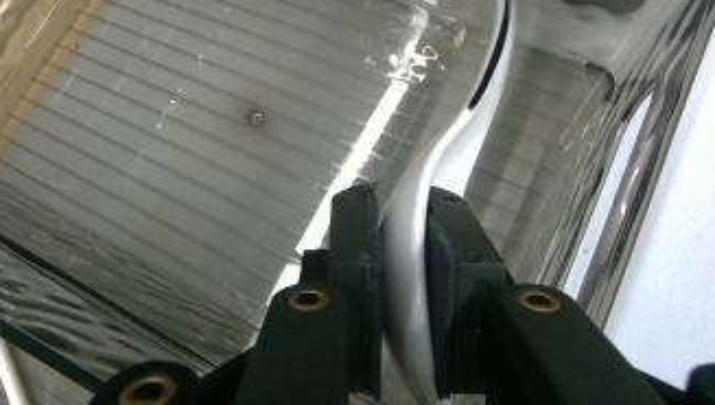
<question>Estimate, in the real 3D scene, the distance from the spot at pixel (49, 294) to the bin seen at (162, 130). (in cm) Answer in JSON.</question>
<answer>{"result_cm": 10.7}</answer>
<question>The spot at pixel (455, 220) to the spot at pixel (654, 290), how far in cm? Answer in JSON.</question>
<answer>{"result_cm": 11.3}</answer>
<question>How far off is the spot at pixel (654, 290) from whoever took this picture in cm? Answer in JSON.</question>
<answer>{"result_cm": 16.4}</answer>
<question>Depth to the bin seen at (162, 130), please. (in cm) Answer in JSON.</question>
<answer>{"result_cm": 21.0}</answer>
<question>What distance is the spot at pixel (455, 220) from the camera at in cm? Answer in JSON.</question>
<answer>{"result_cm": 9.2}</answer>
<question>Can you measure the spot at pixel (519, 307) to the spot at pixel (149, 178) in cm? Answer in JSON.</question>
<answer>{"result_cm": 18.1}</answer>
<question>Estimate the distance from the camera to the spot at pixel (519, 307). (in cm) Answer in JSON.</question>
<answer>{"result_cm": 7.0}</answer>
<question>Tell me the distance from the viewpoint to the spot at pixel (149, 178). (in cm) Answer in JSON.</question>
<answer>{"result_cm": 20.7}</answer>
